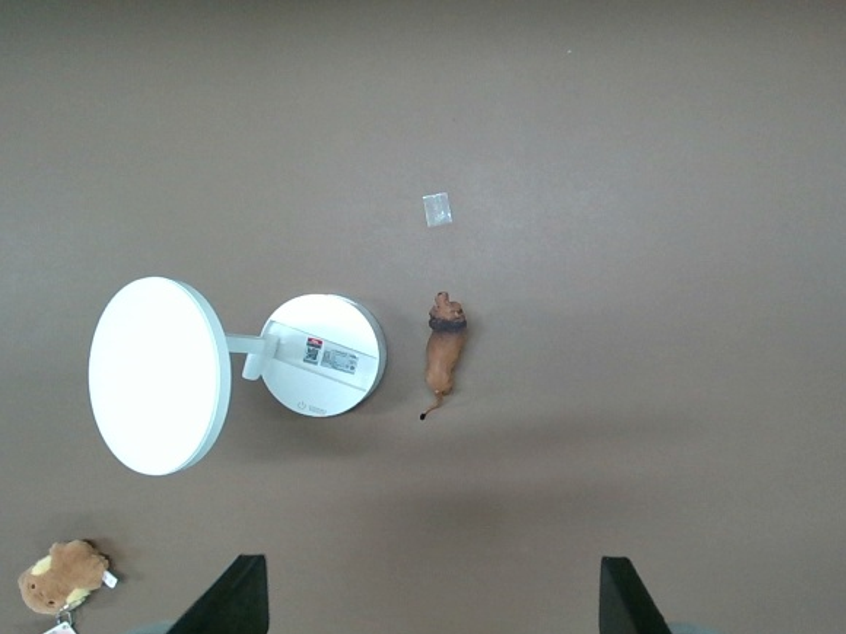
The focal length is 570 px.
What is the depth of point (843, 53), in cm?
52.0
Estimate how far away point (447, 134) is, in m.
0.542
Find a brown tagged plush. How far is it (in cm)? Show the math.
Position in the image: (61, 576)
Endpoints: (44, 557), (84, 600)
Span in pixels = √((84 - 44)² + (600 - 557)²) = 59 px
Real span ≈ 5.9 cm
Depth = focal length · real span / span in pixels = 570 · 5.9 / 59 = 57.0 cm
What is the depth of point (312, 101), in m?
0.544
